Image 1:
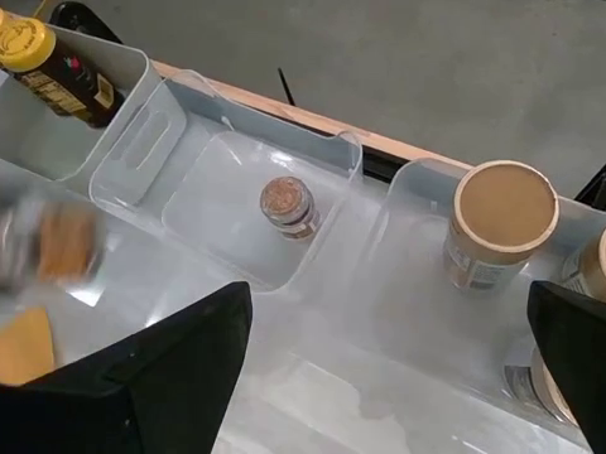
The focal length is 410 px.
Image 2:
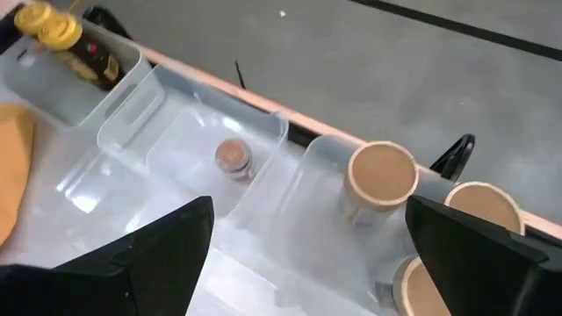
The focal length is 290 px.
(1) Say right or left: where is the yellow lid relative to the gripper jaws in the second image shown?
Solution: Left
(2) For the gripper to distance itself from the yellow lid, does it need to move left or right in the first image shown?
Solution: Right
